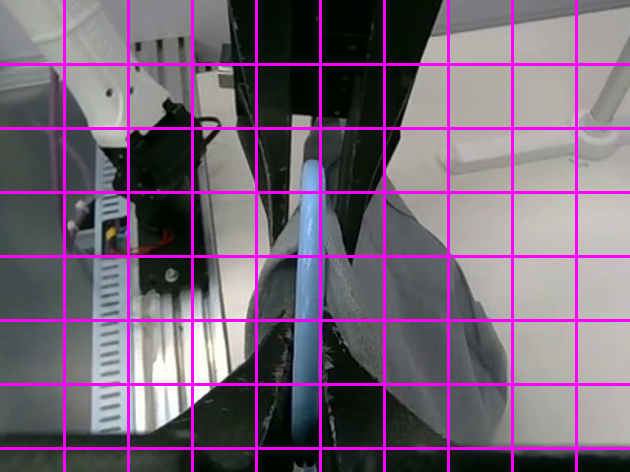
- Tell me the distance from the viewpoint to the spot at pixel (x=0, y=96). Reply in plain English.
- In camera coordinates, the spot at pixel (x=0, y=96) has a depth of 78.7 centimeters.
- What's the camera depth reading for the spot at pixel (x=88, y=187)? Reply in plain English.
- The camera depth at the spot at pixel (x=88, y=187) is 69.9 centimeters.
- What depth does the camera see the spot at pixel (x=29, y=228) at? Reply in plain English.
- Looking through the camera, the spot at pixel (x=29, y=228) is about 66.6 centimeters away.
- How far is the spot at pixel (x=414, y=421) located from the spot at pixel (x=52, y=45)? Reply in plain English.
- The distance from the spot at pixel (x=414, y=421) to the spot at pixel (x=52, y=45) is 47.7 centimeters.
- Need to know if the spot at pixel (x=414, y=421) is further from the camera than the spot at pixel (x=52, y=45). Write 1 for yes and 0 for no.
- 0
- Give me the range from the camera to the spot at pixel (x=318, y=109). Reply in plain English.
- The z-distance from the camera to the spot at pixel (x=318, y=109) is 24.6 centimeters.
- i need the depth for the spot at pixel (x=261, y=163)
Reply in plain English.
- The distance between the lens and the spot at pixel (x=261, y=163) is 24.2 centimeters.
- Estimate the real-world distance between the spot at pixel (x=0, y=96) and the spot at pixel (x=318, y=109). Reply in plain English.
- The spot at pixel (x=0, y=96) and the spot at pixel (x=318, y=109) are 69.3 centimeters apart.
